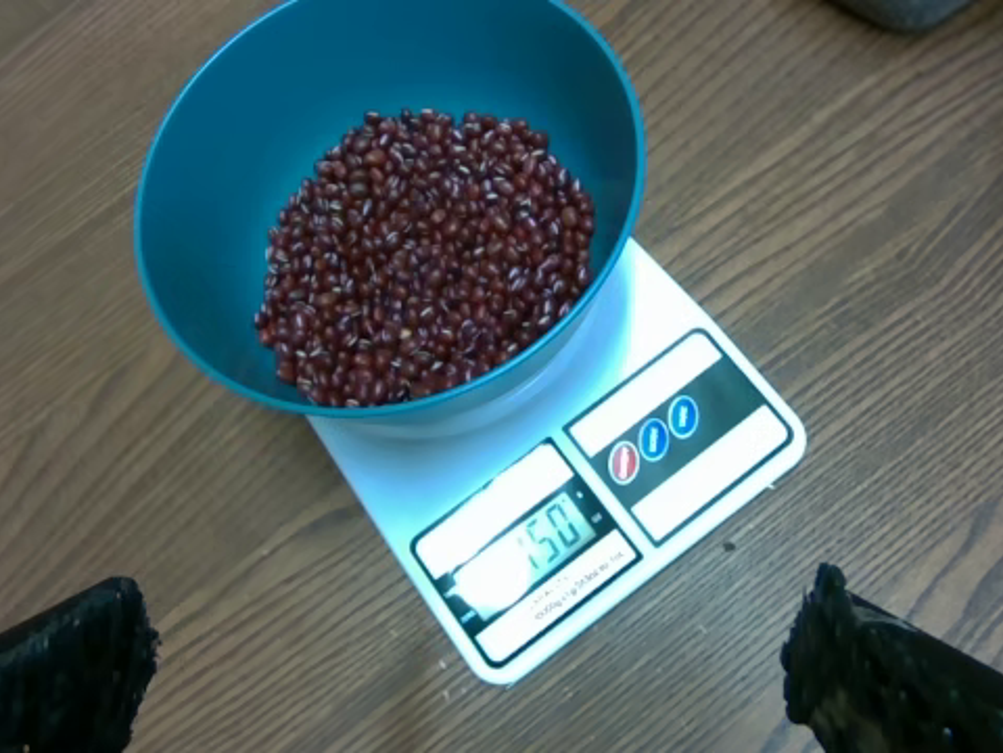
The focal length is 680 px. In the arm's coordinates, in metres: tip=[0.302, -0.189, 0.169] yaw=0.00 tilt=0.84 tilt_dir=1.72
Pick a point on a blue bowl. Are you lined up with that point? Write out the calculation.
Blue bowl: at (335, 59)
Spot straight below the gripper: (552, 635)
Offset right in the image ≈ -0.074 m
Offset up in the image ≈ 0.207 m
Image right, in the arm's axes = (cos(yaw), sin(yaw)) = (cos(0.00), sin(0.00)) = (1.000, 0.000)
Image up, in the arm's axes = (-sin(yaw), cos(yaw)) = (0.000, 1.000)
Move = offset right × image right + offset up × image up = -0.074 × (1.000, 0.000) + 0.207 × (0.000, 1.000) = (-0.074, 0.207) m
Goal = tip + move = (0.302, -0.189) + (-0.074, 0.207) = (0.228, 0.018) m
Length of the move = √((-0.074)² + 0.207²) = 0.220 m
Lined up (within 0.02 m)? 0.220 ≥ 0.02, so no
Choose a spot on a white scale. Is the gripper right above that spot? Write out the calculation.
White scale: at (538, 505)
Spot straight below the gripper: (552, 635)
Offset right in the image ≈ -0.004 m
Offset up in the image ≈ 0.046 m
Image right, in the arm's axes = (cos(yaw), sin(yaw)) = (cos(0.00), sin(0.00)) = (1.000, 0.000)
Image up, in the arm's axes = (-sin(yaw), cos(yaw)) = (0.000, 1.000)
Move = offset right × image right + offset up × image up = -0.004 × (1.000, 0.000) + 0.046 × (0.000, 1.000) = (-0.004, 0.046) m
Goal = tip + move = (0.302, -0.189) + (-0.004, 0.046) = (0.298, -0.143) m
Length of the move = √((-0.004)² + 0.046²) = 0.046 m
Lined up (within 0.02 m)? 0.046 ≥ 0.02, so no
